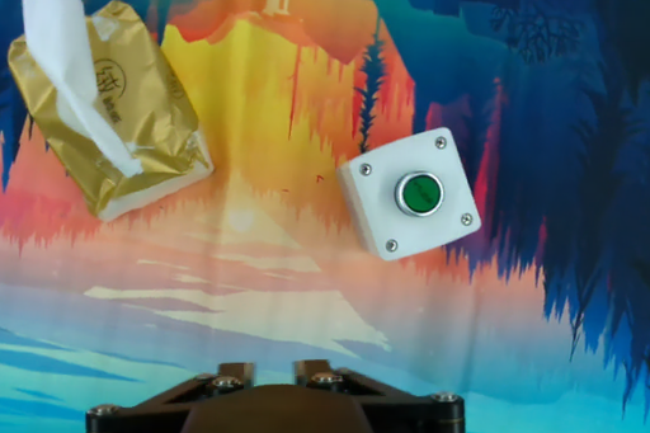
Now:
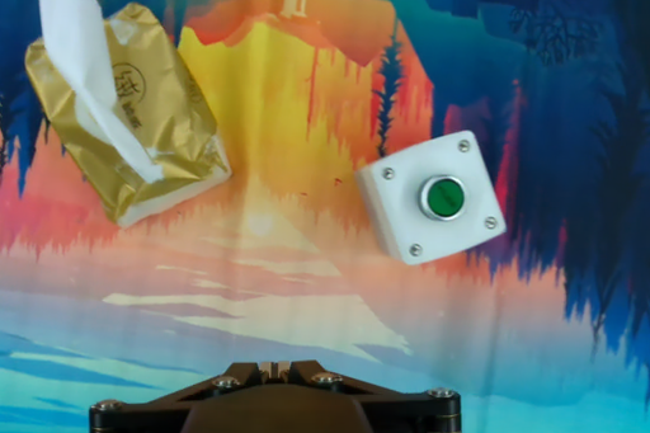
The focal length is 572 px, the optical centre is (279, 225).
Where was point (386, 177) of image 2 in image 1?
[364, 173]
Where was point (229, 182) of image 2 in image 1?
[211, 178]
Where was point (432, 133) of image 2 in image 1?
[413, 131]
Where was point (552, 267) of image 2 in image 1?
[532, 265]
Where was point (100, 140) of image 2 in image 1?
[81, 134]
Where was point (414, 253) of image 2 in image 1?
[390, 248]
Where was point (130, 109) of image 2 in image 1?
[110, 104]
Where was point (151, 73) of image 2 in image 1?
[132, 68]
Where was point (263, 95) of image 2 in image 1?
[245, 92]
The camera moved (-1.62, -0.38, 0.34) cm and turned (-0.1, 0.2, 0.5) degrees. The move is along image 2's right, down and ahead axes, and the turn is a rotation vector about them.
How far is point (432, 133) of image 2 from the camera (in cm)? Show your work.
Same point in image 1: (413, 131)
Lens distortion: small
With the camera's turn undone = (413, 131) rotated by (0.1, -0.2, -0.5) degrees = (410, 129)
Parallax in x = 410 - 432 = -22 px
Pixels from centre = 410 - 279 = 131 px
Depth = (focal length * move right - pixels from centre * move ahead) / parallax = (572 * (-1.62) - 131 * 0.34) / (-22) = (-926.64 - 44.54) / (-22) = -971.18 / (-22) = 44.1 cm
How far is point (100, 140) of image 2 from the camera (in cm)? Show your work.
Same point in image 1: (81, 134)
Lens distortion: small
With the camera's turn undone = (81, 134) rotated by (0.1, -0.2, -0.5) degrees = (78, 135)
Parallax in x = 78 - 100 = -22 px
Pixels from centre = 78 - 279 = -201 px
Depth = (focal length * move right - pixels from centre * move ahead) / parallax = (572 * (-1.62) - (-201) * 0.34) / (-22) = (-926.64 - (-68.34)) / (-22) = -858.3 / (-22) = 39.0 cm
